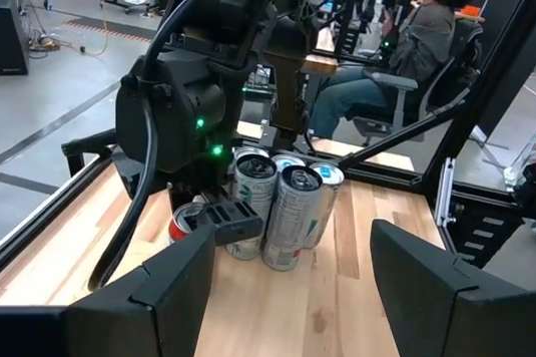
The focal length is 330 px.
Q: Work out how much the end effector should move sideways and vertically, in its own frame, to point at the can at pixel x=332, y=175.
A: The gripper should go 10.0 cm to the right and 9.7 cm down.
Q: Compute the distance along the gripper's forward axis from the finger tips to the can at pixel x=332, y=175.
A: The can at pixel x=332, y=175 is 35.4 cm ahead.
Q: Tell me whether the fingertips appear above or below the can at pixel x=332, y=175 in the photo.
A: In the photo, the fingertips are below the can at pixel x=332, y=175.
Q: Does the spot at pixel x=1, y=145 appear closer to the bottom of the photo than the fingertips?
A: No.
